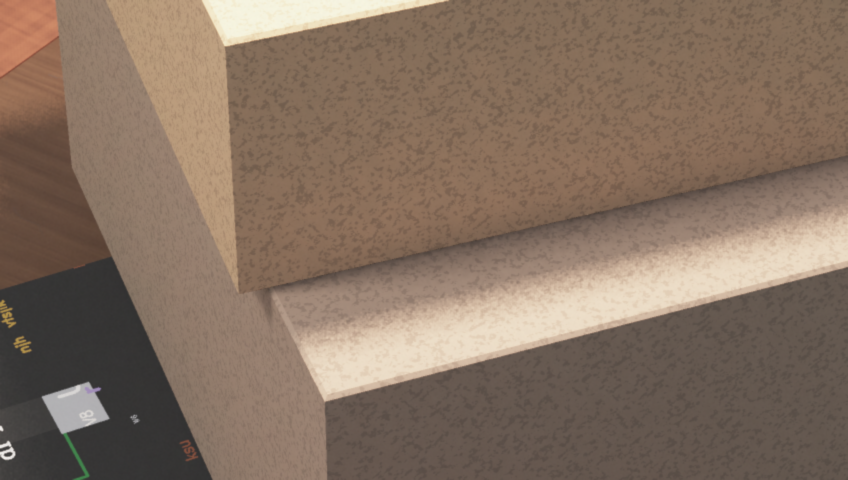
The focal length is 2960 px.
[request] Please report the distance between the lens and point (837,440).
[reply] 580 mm
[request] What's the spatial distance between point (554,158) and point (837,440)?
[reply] 85 mm
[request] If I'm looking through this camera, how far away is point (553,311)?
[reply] 539 mm
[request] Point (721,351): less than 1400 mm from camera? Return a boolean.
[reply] True
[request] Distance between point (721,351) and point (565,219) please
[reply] 38 mm
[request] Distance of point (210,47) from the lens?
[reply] 517 mm
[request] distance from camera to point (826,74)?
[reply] 556 mm
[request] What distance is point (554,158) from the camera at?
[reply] 547 mm
